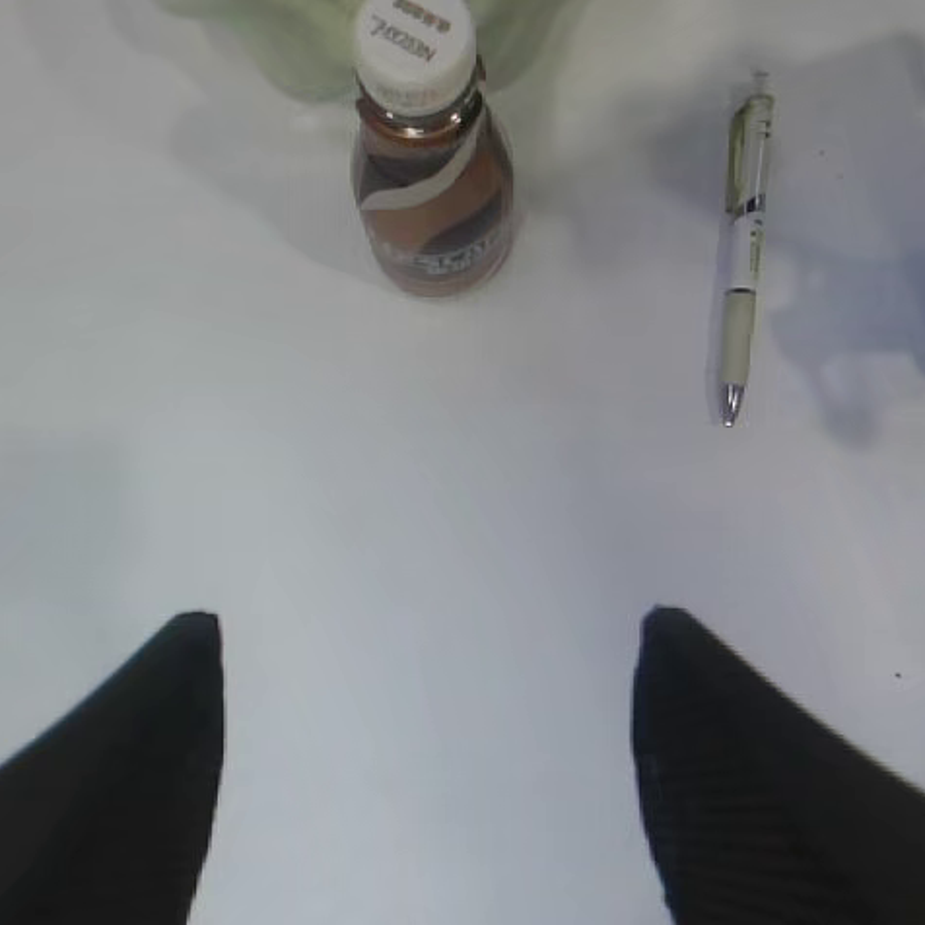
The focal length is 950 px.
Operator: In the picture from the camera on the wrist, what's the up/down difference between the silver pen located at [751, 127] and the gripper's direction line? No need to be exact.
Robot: 5 cm up.
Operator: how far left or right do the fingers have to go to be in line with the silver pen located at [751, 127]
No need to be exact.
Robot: 14 cm to the right.
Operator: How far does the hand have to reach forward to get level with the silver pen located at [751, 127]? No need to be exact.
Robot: Around 31 cm.
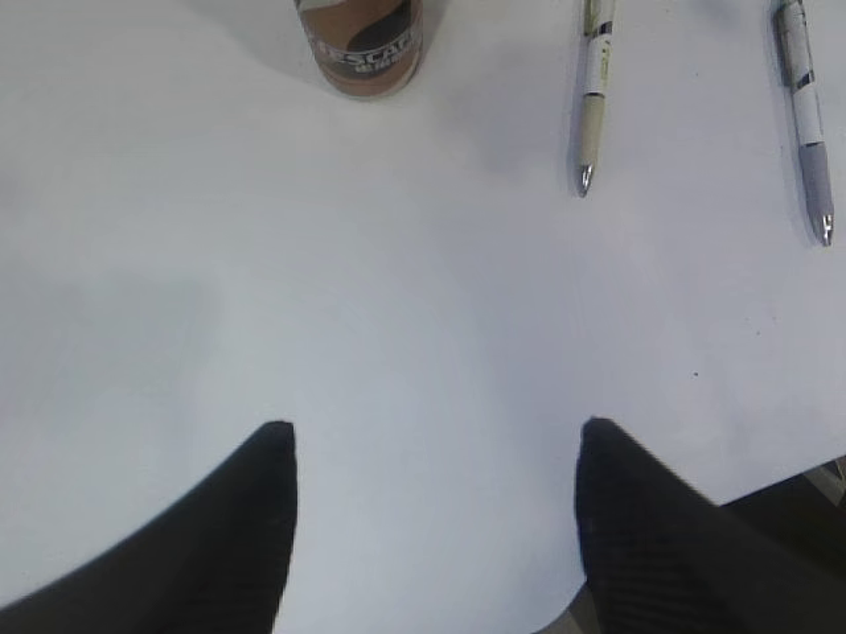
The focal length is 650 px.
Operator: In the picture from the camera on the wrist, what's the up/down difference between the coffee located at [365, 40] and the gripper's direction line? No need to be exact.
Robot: 7 cm up.
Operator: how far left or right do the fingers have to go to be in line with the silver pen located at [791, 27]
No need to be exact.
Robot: 20 cm to the right.
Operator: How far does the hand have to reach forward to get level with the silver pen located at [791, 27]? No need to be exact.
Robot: Around 29 cm.
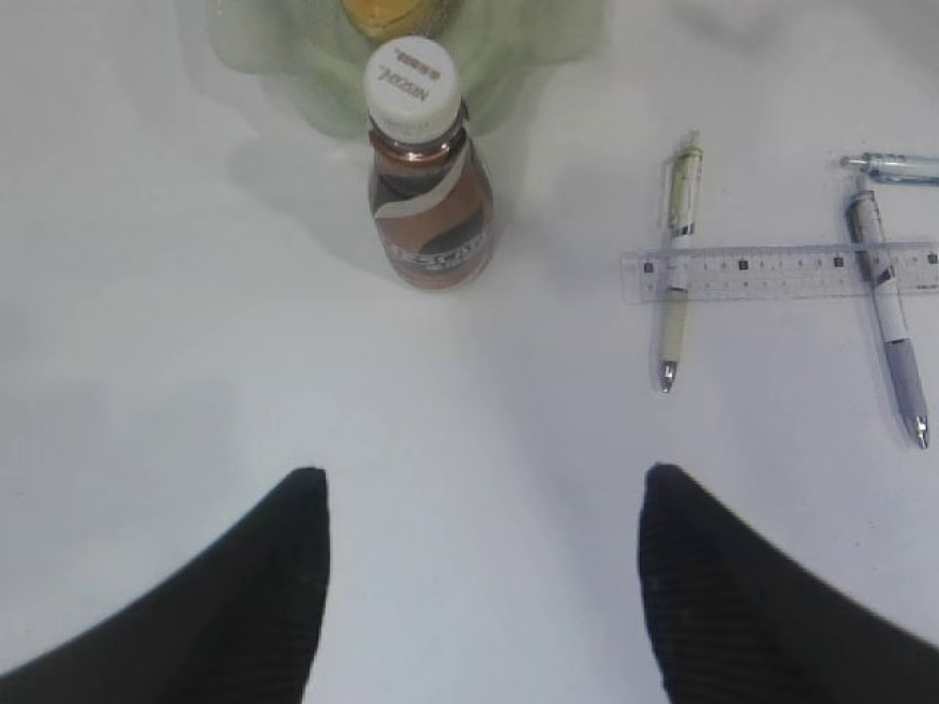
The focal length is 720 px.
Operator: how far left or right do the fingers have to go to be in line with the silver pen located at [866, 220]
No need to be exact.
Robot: 21 cm to the right.
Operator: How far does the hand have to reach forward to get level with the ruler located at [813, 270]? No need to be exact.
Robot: Around 28 cm.
